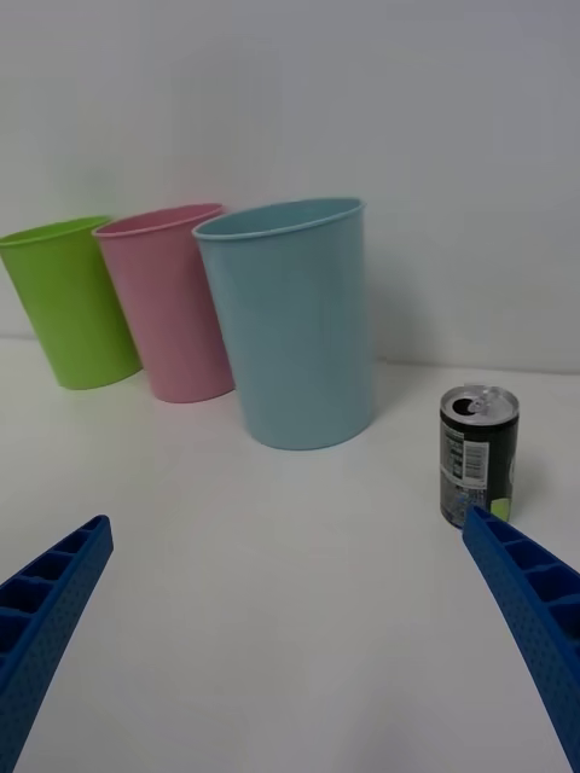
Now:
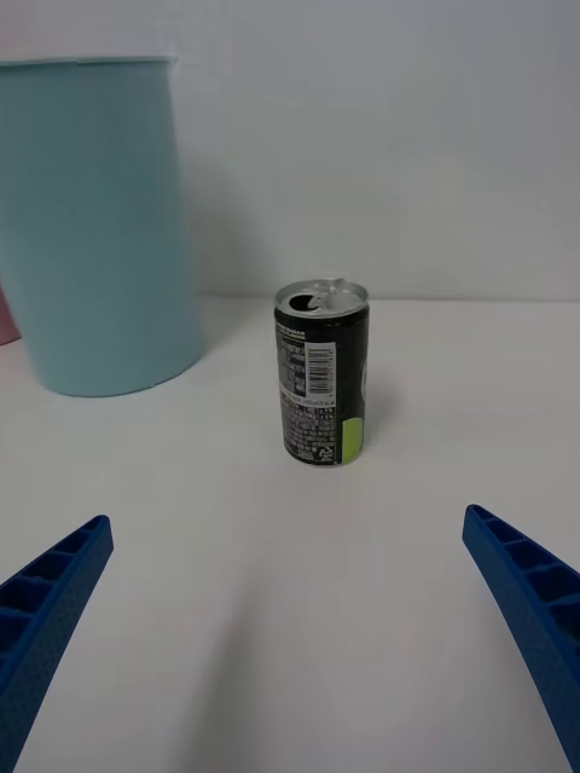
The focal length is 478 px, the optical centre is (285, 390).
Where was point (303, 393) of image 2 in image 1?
[460, 476]
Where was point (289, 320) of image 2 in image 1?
[451, 423]
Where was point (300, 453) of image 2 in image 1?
[454, 520]
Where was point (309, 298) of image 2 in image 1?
[469, 402]
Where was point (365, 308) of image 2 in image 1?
[516, 417]
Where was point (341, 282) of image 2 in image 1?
[496, 389]
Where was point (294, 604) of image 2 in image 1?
[443, 640]
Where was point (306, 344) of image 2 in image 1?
[464, 442]
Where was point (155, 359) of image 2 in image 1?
[337, 424]
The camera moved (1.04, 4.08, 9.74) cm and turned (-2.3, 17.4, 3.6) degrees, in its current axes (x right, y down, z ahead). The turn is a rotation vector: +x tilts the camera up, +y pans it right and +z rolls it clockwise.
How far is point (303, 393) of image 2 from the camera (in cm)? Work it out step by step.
In image 1: (460, 476)
Lens distortion: small
Corrected for the turn = (460, 476) rotated by (2.3, -17.4, -3.6) degrees = (311, 446)
Disparity in y = 446 − 393 = 53 px
Pixels from centre = 446 − 390 = 56 px
Depth = (focal length × move down − pixels from centre × move ahead) / disparity = (478 × 4.08 − 56 × 9.74) / 53 = (1950.24 − 545.44) / 53 = 1404.8 / 53 = 26.5 cm
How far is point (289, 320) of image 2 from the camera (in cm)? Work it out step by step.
In image 1: (451, 423)
Lens distortion: small
Corrected for the turn = (451, 423) rotated by (2.3, -17.4, -3.6) degrees = (301, 397)
Disparity in y = 397 − 320 = 77 px
Pixels from centre = 397 − 390 = 7 px
Depth = (focal length × move down − pixels from centre × move ahead) / disparity = (478 × 4.08 − 7 × 9.74) / 77 = (1950.24 − 68.18) / 77 = 1882.06 / 77 = 24.4 cm
